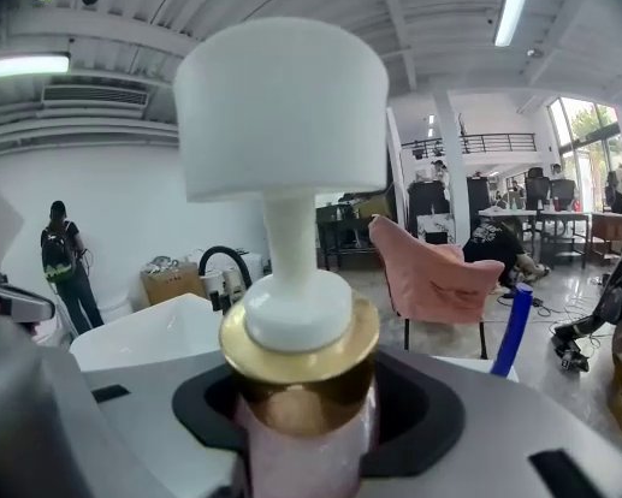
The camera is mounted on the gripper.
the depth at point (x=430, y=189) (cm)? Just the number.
240.3
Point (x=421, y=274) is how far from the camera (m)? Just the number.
0.822
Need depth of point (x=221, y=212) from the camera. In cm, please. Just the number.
322.7
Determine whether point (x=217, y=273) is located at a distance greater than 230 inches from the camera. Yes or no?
No
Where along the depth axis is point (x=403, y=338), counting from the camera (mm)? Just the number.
1177
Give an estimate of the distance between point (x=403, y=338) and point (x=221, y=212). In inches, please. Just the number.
134.2
